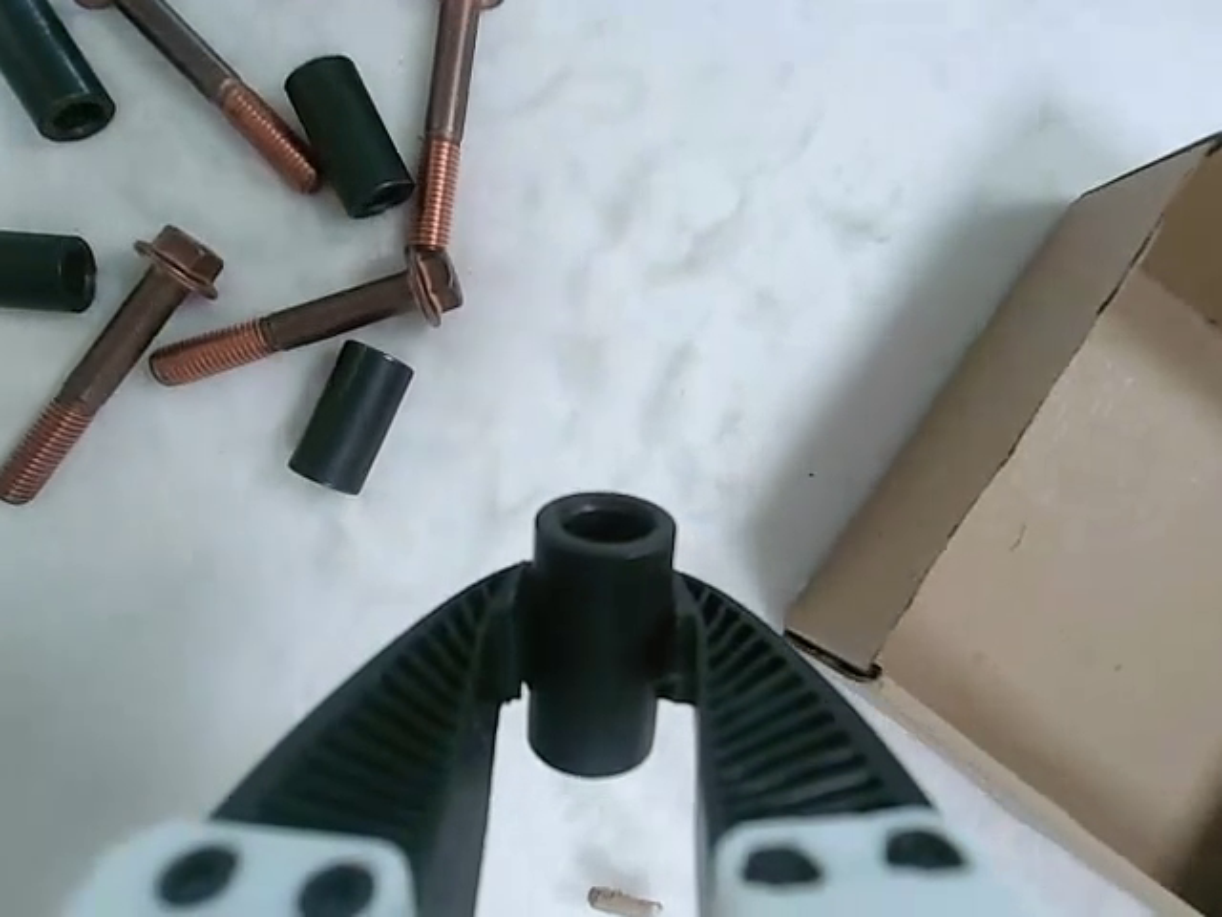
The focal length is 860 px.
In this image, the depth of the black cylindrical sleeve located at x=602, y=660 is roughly 117 millimetres.
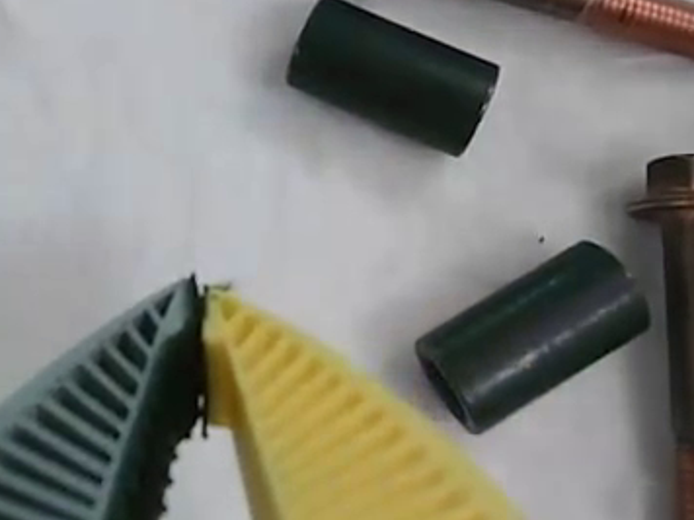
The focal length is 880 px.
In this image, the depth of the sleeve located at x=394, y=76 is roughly 153 millimetres.
